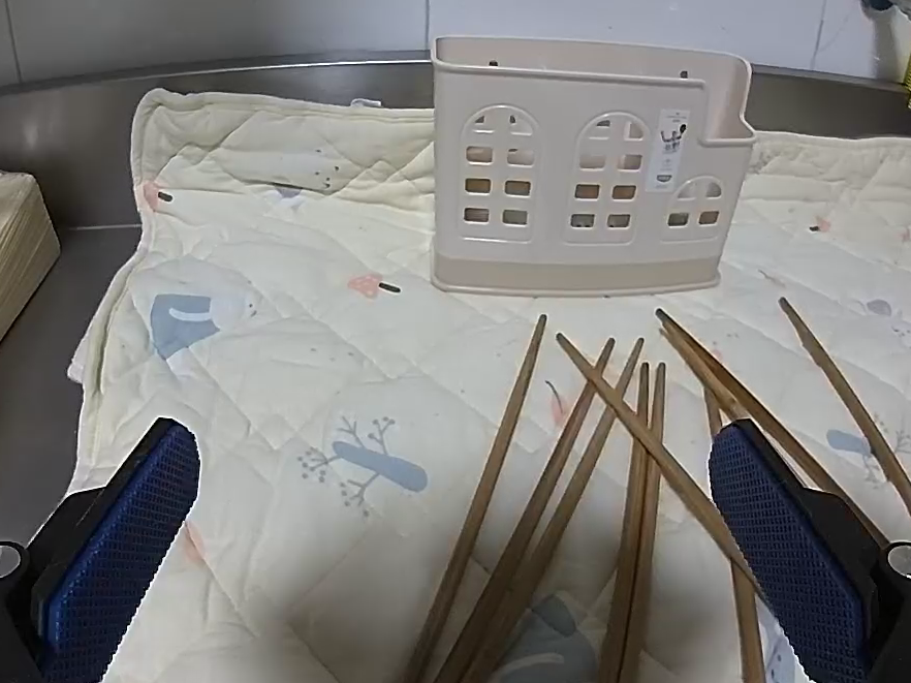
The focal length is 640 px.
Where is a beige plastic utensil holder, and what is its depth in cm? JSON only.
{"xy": [589, 168], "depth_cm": 34.3}
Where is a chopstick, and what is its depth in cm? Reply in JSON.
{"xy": [526, 373], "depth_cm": 33.0}
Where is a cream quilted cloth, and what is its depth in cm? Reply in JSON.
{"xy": [279, 317], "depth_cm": 35.9}
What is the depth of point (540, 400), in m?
0.316
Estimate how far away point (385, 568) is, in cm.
23.2
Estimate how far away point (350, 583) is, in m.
0.225
